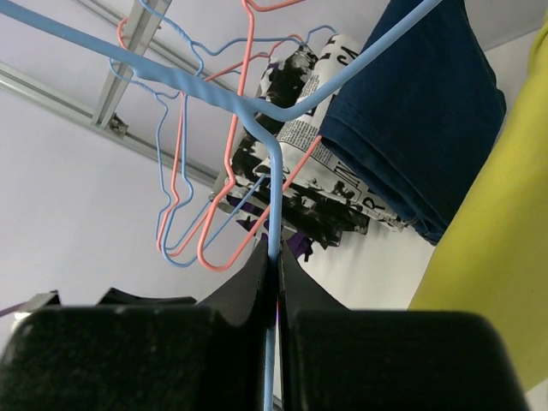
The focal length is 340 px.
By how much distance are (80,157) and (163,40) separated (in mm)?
365

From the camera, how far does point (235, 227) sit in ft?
3.161

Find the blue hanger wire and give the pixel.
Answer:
(274, 188)

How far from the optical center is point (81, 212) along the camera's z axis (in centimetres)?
75.2

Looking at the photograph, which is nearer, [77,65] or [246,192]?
[246,192]

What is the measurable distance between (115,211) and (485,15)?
2.750 feet

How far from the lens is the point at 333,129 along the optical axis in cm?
31.8

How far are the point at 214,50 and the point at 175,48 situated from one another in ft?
0.387

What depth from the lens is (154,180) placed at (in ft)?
2.761

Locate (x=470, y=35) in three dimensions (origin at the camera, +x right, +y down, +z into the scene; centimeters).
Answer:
(20.7, -18.4, 35.5)

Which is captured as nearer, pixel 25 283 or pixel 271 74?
pixel 271 74

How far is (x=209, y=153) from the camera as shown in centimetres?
94.4

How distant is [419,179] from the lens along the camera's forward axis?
1.150ft

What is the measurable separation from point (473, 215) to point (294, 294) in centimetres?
12.5

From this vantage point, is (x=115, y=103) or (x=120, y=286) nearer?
(x=115, y=103)

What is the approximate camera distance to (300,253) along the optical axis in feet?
2.067

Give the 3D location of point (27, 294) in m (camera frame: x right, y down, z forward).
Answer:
(-0.522, 0.183, 0.691)

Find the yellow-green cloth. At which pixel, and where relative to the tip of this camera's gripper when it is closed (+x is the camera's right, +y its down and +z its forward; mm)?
[497, 257], offset (106, 7, 8)

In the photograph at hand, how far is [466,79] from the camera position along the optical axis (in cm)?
36.6
